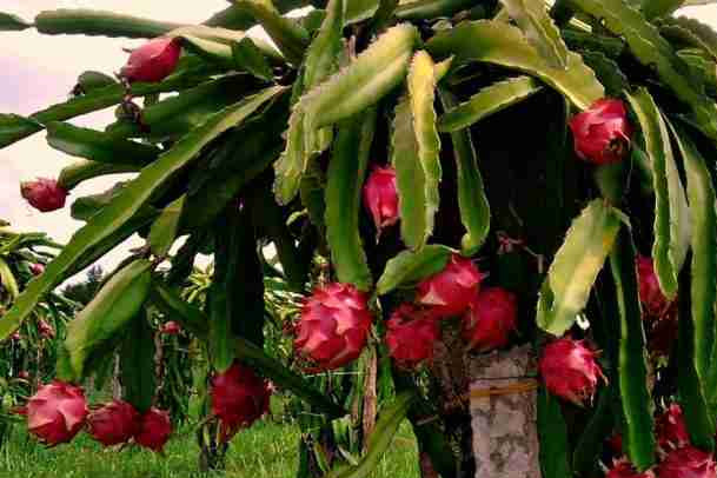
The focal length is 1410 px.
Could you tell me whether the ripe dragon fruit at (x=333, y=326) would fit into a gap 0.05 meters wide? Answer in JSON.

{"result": false}

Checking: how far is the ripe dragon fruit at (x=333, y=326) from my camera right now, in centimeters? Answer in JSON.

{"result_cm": 171.0}

